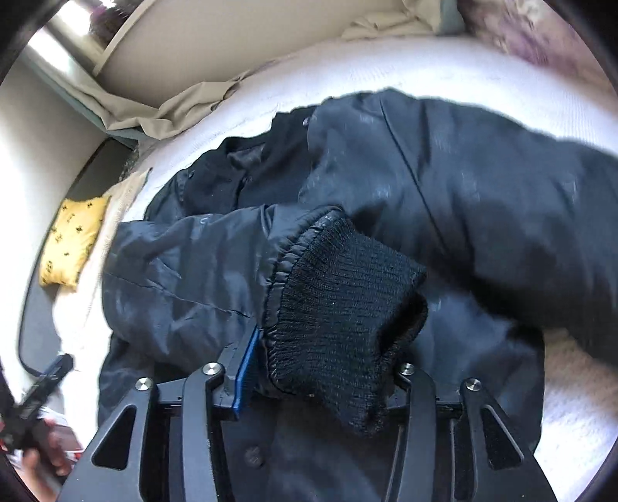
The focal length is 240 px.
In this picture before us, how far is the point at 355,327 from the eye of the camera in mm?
81

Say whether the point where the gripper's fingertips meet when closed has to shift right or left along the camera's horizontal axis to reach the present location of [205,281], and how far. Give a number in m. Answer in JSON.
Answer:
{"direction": "left", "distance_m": 0.067}

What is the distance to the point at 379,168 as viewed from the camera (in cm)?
14.1

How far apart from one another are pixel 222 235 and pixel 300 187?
0.084m

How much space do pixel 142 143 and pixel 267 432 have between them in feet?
3.545

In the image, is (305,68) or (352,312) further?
(305,68)

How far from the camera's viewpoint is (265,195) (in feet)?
0.722

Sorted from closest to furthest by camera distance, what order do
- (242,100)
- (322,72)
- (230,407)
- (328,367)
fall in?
(230,407), (328,367), (322,72), (242,100)

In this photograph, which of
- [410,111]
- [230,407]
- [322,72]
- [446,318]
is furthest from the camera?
[322,72]

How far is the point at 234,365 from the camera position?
0.076 m

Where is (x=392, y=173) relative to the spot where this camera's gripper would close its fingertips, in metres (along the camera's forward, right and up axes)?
(0.005, 0.050, 0.093)

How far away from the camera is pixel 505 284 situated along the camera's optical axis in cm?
7.9

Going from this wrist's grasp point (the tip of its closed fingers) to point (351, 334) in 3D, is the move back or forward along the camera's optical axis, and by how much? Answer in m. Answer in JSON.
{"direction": "back", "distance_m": 0.048}

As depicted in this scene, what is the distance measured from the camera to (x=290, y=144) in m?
0.222

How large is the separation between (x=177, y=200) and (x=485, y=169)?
1.136ft

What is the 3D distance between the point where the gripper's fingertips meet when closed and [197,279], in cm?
8.1

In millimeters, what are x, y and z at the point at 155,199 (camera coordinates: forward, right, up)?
(305, -243, 102)

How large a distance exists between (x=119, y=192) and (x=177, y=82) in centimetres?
44.1

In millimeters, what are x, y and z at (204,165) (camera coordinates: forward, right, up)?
(281, -144, 135)

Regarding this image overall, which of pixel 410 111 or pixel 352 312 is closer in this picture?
pixel 352 312

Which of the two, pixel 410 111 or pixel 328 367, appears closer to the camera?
pixel 328 367

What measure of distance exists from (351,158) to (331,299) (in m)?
0.118

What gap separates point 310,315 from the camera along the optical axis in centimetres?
9.1

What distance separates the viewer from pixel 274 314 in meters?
0.090

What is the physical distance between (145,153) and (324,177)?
95.8 centimetres

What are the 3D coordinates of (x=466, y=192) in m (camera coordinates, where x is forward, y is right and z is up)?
(0.097, 0.079, 0.036)

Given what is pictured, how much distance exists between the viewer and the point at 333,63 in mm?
353
